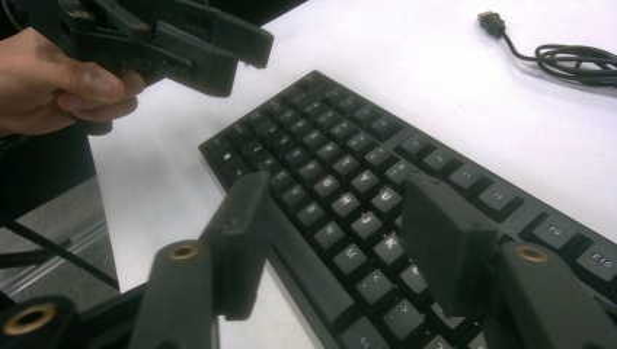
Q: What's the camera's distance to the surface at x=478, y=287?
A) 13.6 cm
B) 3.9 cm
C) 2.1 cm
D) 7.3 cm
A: D) 7.3 cm
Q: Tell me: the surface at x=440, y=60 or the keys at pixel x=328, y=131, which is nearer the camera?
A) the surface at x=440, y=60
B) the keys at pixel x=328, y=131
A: B) the keys at pixel x=328, y=131
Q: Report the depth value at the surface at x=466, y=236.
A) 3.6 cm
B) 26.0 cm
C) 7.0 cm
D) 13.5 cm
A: C) 7.0 cm
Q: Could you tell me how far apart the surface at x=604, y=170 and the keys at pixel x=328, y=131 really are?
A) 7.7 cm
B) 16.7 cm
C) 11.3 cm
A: B) 16.7 cm
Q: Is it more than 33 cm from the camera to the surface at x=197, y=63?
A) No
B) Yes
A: A) No
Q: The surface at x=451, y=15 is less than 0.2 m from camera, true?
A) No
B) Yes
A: A) No
